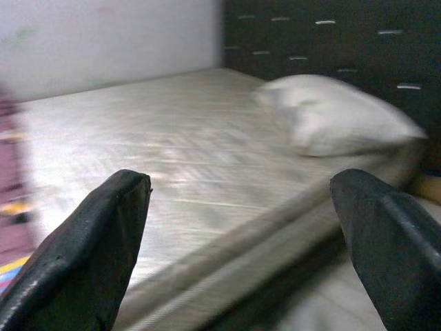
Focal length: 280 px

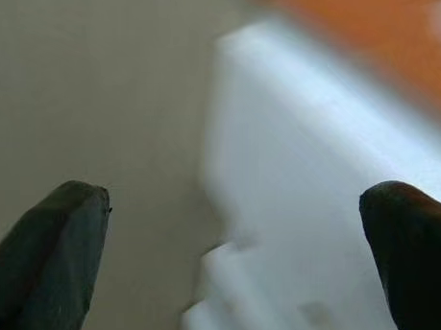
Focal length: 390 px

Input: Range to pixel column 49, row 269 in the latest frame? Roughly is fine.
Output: 6 centimetres
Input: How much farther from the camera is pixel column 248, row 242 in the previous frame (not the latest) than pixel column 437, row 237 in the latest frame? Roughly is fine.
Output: 54 centimetres
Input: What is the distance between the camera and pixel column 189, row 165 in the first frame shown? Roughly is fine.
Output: 85 centimetres
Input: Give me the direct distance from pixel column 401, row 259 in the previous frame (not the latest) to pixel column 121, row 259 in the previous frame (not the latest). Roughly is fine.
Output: 7 centimetres
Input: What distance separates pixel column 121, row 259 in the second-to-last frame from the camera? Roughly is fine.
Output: 8 centimetres
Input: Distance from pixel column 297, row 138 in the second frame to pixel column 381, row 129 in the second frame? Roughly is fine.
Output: 4 centimetres
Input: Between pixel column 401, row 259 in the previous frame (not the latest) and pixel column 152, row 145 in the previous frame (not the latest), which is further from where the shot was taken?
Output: pixel column 152, row 145 in the previous frame (not the latest)
